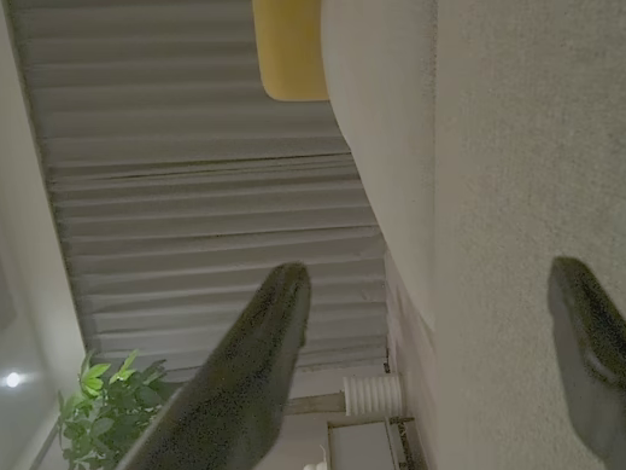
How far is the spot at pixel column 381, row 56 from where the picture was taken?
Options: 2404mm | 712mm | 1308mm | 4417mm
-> 712mm
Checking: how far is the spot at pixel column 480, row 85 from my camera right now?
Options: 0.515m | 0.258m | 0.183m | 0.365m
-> 0.258m
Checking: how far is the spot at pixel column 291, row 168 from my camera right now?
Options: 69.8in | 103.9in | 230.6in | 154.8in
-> 154.8in
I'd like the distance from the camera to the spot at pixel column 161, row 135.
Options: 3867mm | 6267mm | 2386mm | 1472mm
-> 3867mm
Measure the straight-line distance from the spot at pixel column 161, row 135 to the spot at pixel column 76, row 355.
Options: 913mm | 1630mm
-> 1630mm
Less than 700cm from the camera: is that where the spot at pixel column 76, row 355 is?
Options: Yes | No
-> Yes
